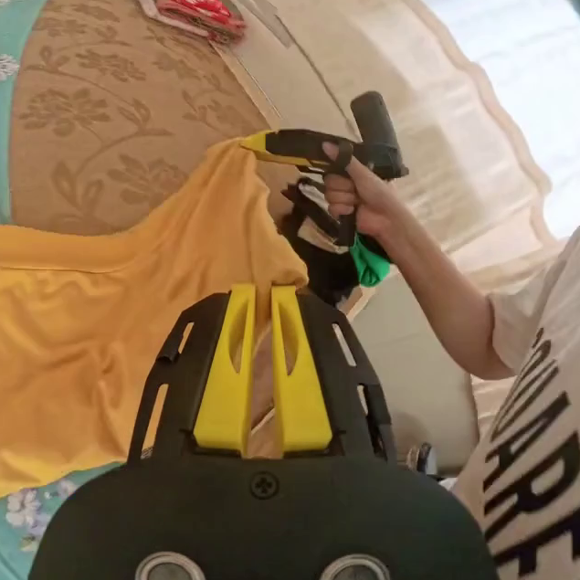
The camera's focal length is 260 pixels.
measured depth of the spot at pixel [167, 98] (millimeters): 457
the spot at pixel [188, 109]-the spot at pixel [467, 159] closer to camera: spot at pixel [188, 109]
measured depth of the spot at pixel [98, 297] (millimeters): 250
